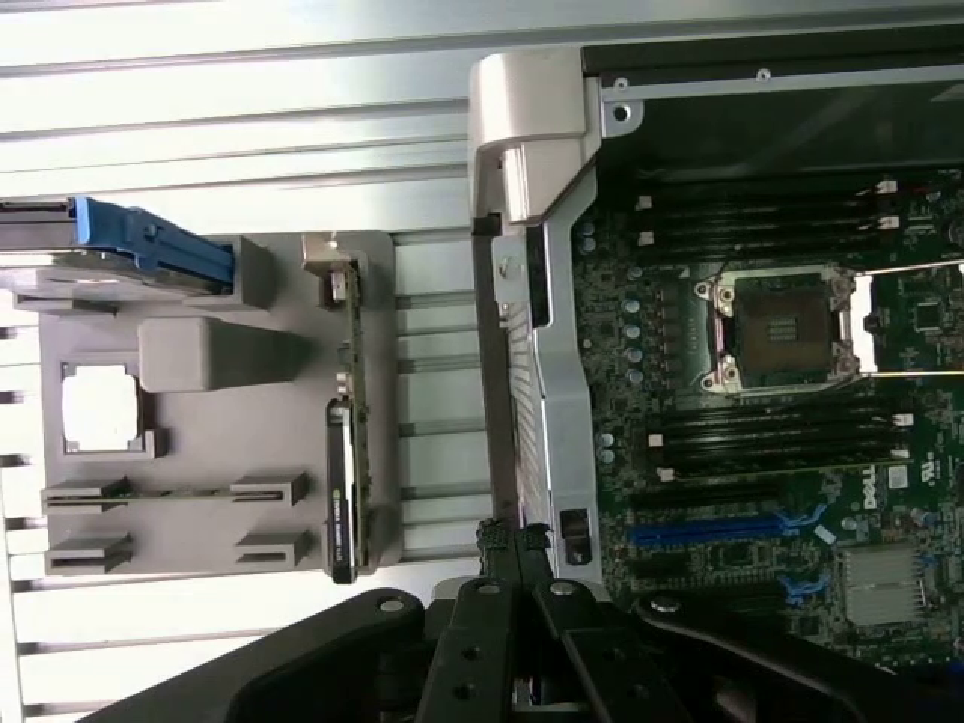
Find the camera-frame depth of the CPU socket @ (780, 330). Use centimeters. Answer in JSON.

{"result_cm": 35.1}

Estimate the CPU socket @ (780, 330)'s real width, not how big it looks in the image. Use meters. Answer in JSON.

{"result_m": 0.085}

